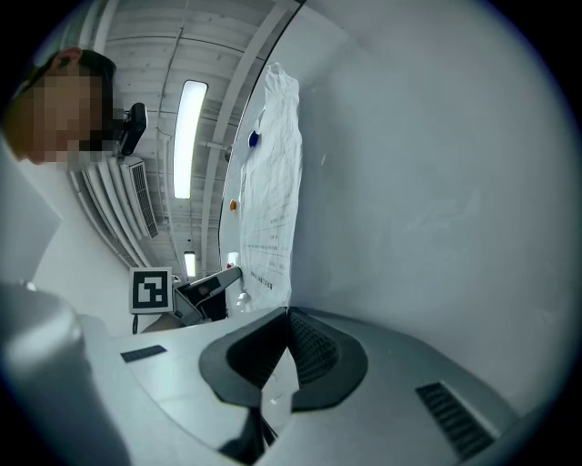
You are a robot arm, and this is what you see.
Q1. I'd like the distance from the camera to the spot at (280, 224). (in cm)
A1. 13.0 centimetres

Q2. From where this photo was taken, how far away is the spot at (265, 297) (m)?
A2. 0.149 metres

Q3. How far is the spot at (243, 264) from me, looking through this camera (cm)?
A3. 22.4 centimetres

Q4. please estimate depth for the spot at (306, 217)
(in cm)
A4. 10.6 centimetres

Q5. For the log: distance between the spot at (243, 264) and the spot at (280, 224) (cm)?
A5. 13.2 centimetres

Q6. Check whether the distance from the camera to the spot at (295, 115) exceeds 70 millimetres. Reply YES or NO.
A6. YES

